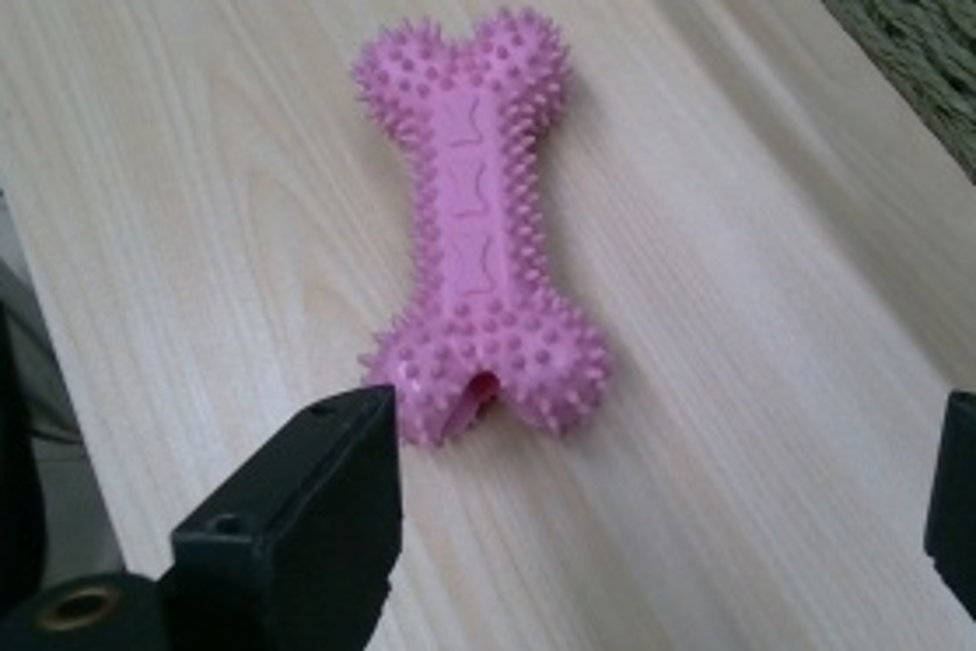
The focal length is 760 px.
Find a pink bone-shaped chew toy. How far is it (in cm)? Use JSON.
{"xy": [491, 337], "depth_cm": 17.1}
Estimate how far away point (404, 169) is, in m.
0.220
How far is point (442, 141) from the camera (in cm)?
19.0
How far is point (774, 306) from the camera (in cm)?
20.1
